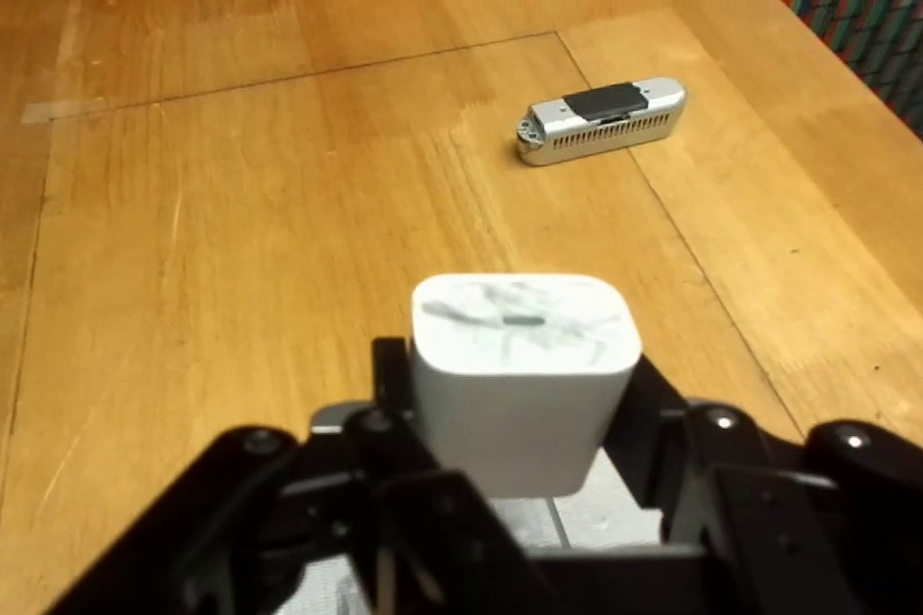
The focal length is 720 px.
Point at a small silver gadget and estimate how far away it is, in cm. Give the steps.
Position in the image: (617, 116)
Edges: (518, 138), (685, 101)
Apparent size = √((685 - 518)² + (138 - 101)²) = 171 px
Actual size ≈ 8.8 cm
Depth = focal length × actual size / apparent size = 720 × 8.8 / 171 = 37.1 cm
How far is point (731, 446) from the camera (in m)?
0.124
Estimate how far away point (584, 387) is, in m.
0.144
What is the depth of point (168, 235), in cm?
36.0
